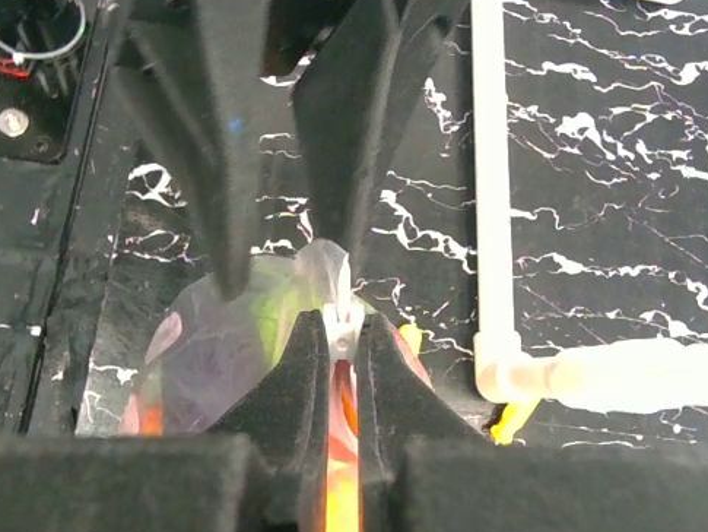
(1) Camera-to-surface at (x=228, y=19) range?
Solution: about 0.140 m
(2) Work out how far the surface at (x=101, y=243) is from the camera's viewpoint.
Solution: about 0.432 m
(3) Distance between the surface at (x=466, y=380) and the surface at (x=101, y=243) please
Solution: about 0.277 m
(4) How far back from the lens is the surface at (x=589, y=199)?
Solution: about 0.529 m
